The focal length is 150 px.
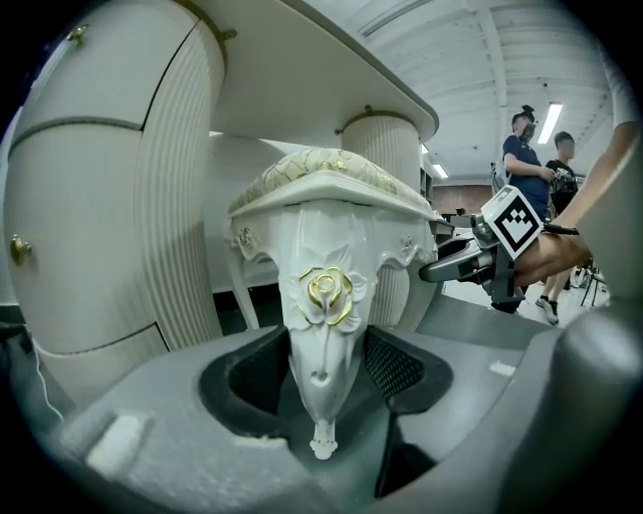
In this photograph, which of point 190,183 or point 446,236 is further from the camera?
point 446,236

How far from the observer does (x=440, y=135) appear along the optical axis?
2.28 metres

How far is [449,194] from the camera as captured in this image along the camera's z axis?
4297 millimetres

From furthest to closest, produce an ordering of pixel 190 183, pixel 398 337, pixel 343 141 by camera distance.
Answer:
pixel 343 141
pixel 190 183
pixel 398 337

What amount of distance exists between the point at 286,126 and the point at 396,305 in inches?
27.79

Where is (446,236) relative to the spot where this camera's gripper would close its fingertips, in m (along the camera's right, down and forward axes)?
(1.094, -0.211, 1.011)

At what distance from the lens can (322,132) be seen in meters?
0.49

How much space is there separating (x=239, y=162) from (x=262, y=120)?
185 mm

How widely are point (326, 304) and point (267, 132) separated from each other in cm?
67.1

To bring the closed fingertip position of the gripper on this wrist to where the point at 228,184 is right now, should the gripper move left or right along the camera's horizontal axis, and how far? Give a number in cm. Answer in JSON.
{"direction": "left", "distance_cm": 36.8}

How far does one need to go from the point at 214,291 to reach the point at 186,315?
41.6 cm

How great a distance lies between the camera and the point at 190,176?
177mm

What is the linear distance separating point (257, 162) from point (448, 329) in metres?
0.98

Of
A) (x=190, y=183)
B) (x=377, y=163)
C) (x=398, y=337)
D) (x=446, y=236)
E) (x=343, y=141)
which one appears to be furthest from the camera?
(x=446, y=236)

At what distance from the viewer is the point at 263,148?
0.54 metres

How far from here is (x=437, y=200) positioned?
15.048ft

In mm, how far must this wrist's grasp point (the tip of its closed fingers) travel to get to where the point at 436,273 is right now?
179

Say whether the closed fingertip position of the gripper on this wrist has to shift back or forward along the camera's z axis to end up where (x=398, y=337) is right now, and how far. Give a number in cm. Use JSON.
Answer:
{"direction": "back", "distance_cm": 4.2}

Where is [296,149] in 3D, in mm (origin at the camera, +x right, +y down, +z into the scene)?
(-122, -498, 626)

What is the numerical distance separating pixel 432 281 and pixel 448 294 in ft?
2.29

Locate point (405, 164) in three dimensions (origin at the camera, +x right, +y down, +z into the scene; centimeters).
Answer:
(23.6, -25.7, 36.3)

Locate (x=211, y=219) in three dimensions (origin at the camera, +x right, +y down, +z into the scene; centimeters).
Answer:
(-41.3, -12.9, 48.1)

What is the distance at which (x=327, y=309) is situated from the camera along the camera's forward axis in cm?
7.8

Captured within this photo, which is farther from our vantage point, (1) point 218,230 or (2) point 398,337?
(1) point 218,230

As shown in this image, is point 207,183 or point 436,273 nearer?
point 436,273

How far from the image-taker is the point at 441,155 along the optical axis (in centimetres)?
307.3

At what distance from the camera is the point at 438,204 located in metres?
4.56
